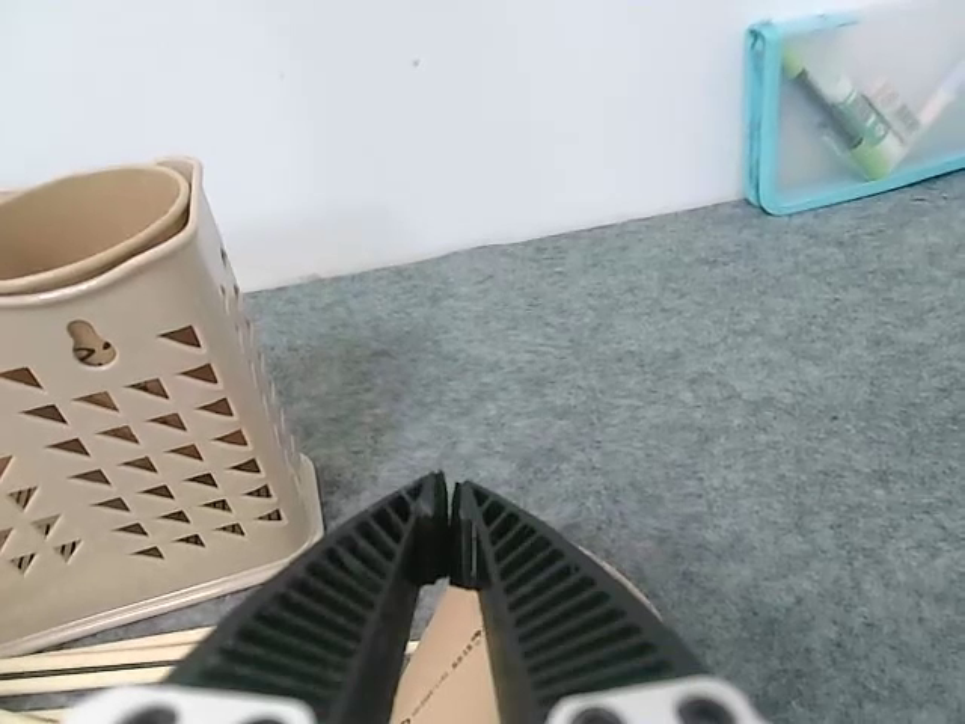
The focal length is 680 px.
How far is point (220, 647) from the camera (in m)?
0.084
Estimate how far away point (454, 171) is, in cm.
47.4
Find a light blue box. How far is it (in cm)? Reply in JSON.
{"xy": [858, 106], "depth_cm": 48.5}
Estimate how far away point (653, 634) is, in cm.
8.7
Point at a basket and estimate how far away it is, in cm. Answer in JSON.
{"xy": [134, 453], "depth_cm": 24.8}
